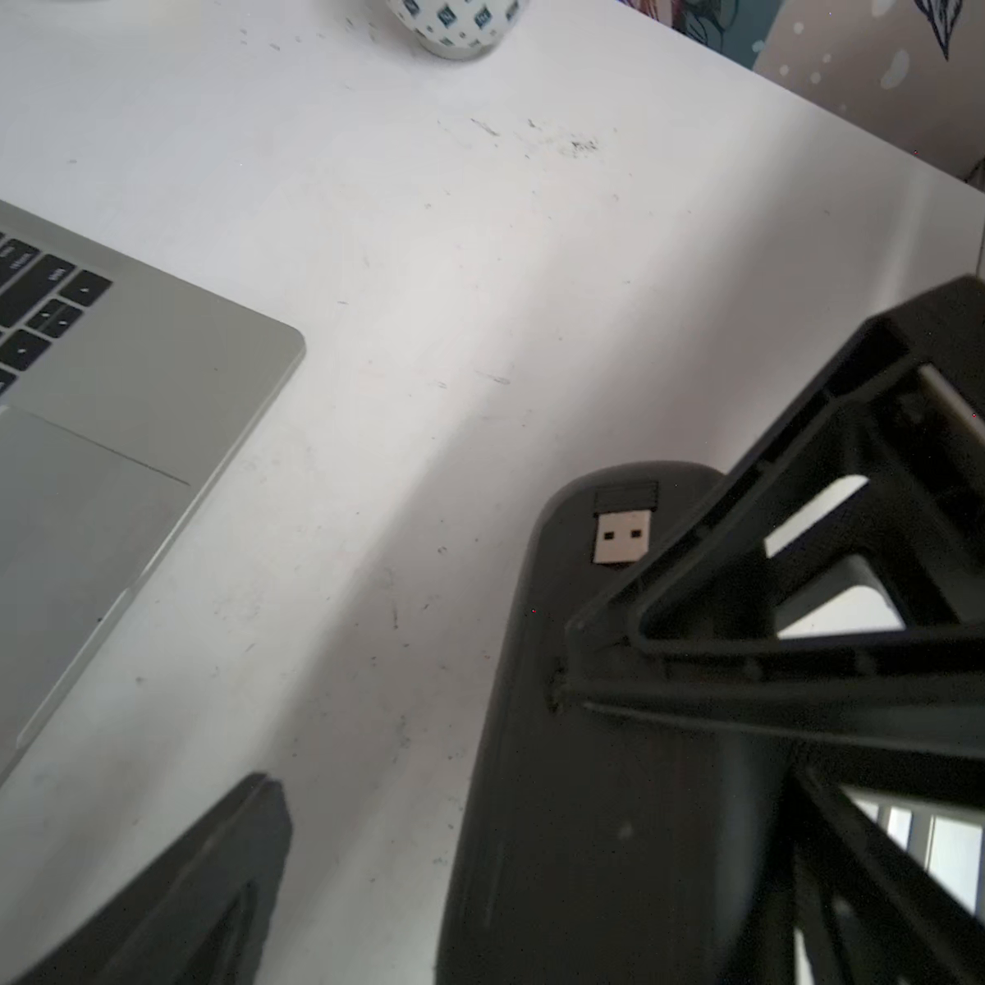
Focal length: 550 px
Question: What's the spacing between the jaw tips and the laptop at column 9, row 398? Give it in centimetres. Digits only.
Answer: 27.2

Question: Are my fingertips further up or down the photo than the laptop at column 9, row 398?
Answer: down

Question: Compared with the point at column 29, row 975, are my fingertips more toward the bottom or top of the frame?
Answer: top

